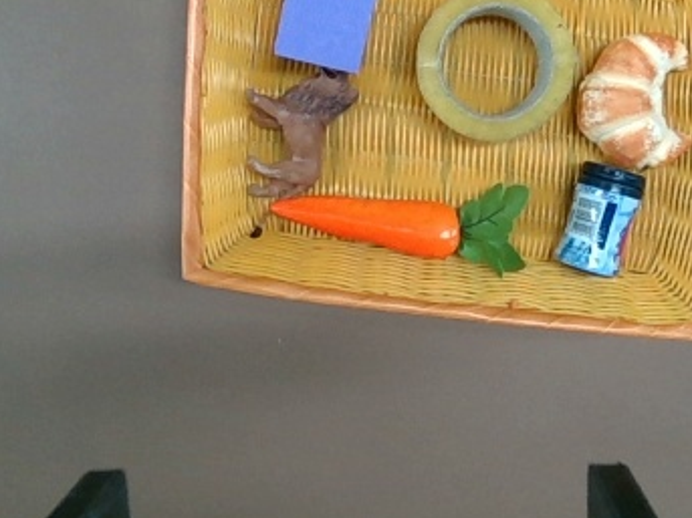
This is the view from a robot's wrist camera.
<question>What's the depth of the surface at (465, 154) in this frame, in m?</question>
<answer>0.591 m</answer>
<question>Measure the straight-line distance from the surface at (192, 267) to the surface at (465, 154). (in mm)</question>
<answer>218 mm</answer>
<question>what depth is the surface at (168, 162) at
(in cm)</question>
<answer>61.0 cm</answer>
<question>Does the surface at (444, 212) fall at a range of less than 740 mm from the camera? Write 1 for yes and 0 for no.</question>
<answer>1</answer>
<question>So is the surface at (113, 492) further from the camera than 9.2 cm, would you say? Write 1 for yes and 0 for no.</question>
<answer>1</answer>
